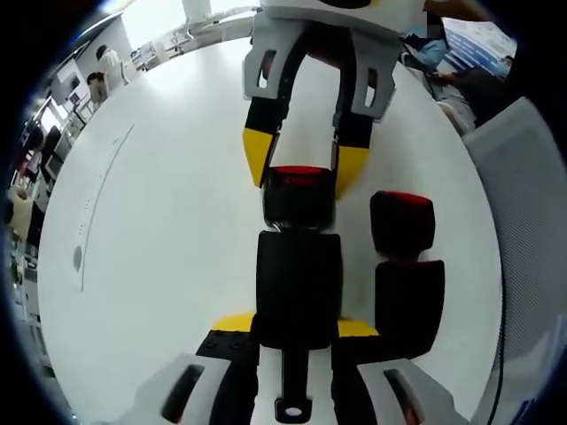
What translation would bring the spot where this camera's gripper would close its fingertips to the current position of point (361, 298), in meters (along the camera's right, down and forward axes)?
(0.050, -0.005, 0.006)

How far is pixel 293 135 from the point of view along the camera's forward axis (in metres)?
0.17

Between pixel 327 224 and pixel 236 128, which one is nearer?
pixel 327 224

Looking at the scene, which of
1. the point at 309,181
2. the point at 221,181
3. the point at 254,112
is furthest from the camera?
the point at 221,181

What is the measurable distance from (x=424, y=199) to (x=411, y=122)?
0.14 meters

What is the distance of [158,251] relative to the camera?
5.34 inches

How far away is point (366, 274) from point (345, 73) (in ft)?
0.47

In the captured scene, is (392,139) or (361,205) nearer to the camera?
(361,205)

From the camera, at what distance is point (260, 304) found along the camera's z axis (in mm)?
97

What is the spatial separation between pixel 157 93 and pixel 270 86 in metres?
0.34

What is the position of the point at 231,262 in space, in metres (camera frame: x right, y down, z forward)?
(-0.042, 0.028, 0.132)

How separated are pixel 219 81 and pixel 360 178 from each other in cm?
26.8

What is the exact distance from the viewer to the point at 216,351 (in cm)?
6.2

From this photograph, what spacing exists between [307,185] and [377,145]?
10.4 cm

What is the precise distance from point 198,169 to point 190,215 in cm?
4.8

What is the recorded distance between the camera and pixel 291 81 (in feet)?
0.31

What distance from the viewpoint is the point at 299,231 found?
0.362 feet

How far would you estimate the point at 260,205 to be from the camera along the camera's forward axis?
0.15 metres

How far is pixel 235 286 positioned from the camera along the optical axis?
12.7 cm

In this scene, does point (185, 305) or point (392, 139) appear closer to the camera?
point (185, 305)

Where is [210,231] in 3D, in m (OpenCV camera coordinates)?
(-0.063, 0.005, 0.140)

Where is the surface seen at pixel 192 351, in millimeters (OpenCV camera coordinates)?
(-76, 100, 108)

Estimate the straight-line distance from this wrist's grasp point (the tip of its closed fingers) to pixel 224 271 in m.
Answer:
0.06

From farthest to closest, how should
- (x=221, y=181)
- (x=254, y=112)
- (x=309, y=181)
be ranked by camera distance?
1. (x=221, y=181)
2. (x=309, y=181)
3. (x=254, y=112)

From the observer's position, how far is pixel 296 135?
0.556 feet

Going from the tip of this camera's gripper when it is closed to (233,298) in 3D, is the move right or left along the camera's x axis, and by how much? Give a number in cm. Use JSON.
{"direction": "left", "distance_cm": 4.3}

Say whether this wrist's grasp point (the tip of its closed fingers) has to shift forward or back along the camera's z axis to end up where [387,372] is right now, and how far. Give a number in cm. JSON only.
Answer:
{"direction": "back", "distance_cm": 7.2}
